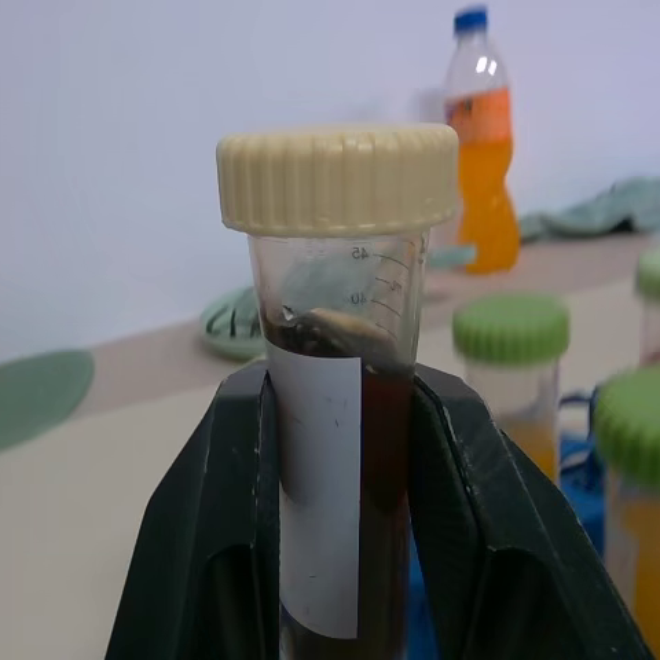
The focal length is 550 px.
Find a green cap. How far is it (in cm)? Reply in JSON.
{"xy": [505, 329], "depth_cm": 15.5}
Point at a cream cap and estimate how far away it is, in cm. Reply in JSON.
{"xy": [332, 182], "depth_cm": 6.3}
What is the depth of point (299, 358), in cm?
7.6
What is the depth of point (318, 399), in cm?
7.6
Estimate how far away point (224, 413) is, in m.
0.078
